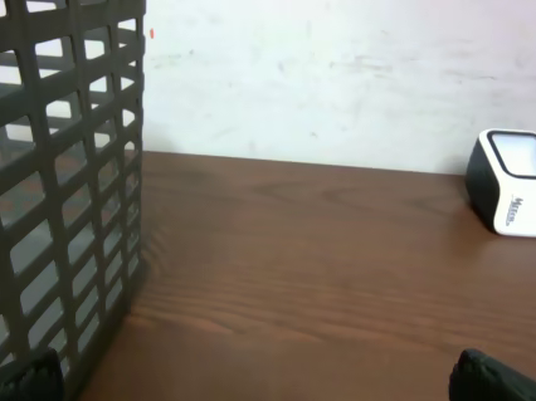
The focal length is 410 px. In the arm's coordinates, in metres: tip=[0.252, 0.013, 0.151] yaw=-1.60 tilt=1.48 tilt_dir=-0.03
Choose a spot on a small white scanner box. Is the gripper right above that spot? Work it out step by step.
Small white scanner box: at (524, 185)
Where the gripper would land: below the image
Offset right in the image ≈ 0.288 m
Offset up in the image ≈ 0.326 m
Image right, in the arm's axes = (cos(yaw), sin(yaw)) = (cos(-1.60), sin(-1.60)) = (-0.029, -1.000)
Image up, in the arm's axes = (-sin(yaw), cos(yaw)) = (1.000, -0.029)
Move = offset right × image right + offset up × image up = 0.288 × (-0.029, -1.000) + 0.326 × (1.000, -0.029) = (0.318, -0.297) m
Goal = tip + move = (0.252, 0.013) + (0.318, -0.297) = (0.570, -0.284) m
Length of the move = √(0.318² + (-0.297)²) = 0.435 m
Lined up (within 0.02 m)? 0.435 ≥ 0.02, so no
